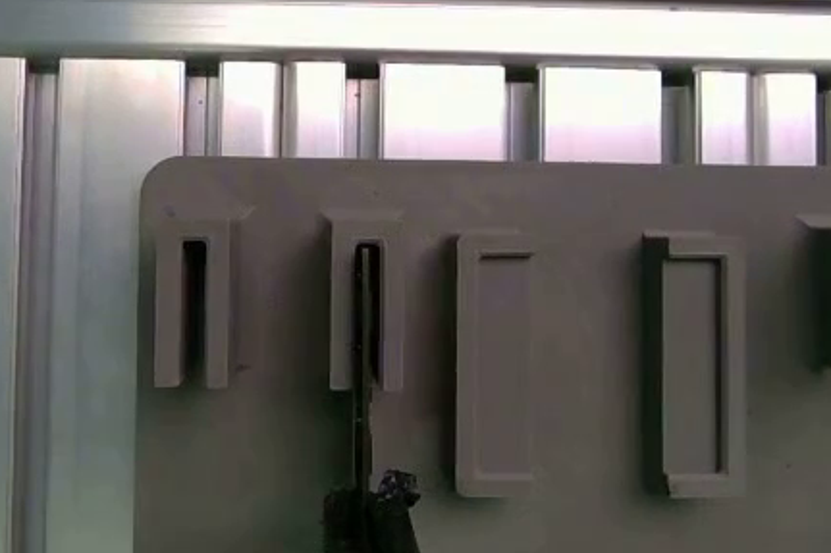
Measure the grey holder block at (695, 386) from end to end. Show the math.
Real size: about 5.9 cm
Edge pixels: (695, 234), (695, 498)
Size in the image = 498 - 234 = 264 px
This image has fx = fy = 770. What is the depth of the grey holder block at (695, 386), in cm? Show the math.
Distance = focal length * real size / size in the image = 770 * 5.9 / 264 = 17.2 cm
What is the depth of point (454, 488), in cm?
17.9
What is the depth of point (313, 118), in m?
0.188
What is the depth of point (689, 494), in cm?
16.8
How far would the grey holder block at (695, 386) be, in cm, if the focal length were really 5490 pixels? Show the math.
Distance = focal length * real size / size in the image = 5490 * 5.9 / 264 = 122.7 cm
